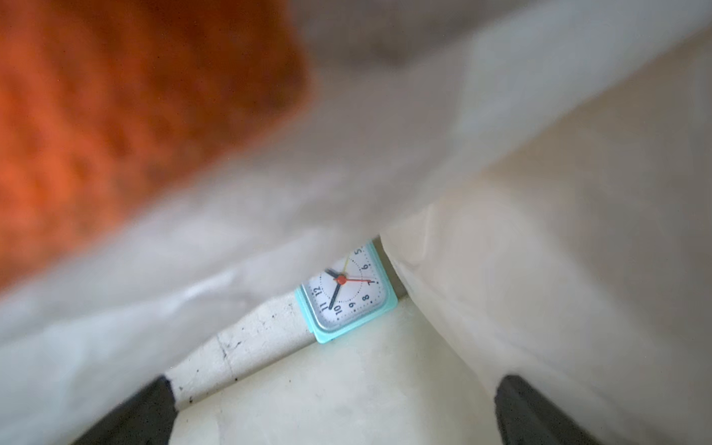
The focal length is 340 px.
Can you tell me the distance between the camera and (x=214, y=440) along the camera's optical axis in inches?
9.38

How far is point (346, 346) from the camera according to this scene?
25.4cm

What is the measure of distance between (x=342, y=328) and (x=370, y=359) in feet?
0.093

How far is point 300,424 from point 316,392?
2.1cm

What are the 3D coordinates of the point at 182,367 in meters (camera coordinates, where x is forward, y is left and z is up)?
(0.263, 0.137, -0.106)

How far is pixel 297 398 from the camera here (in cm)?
24.3

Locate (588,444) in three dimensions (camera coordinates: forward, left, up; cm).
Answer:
(7.2, -4.7, -4.2)

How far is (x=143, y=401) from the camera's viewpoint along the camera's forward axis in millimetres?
82

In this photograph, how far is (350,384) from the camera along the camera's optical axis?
0.242 metres

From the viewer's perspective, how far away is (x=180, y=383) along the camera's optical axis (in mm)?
259

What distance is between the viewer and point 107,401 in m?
0.094

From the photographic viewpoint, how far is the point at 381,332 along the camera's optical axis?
25.5 centimetres

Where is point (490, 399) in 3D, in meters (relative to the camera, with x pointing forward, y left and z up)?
(0.229, -0.086, -0.107)

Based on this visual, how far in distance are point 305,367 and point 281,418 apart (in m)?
0.034

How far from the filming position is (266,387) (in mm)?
249

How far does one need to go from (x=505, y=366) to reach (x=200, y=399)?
0.224 meters
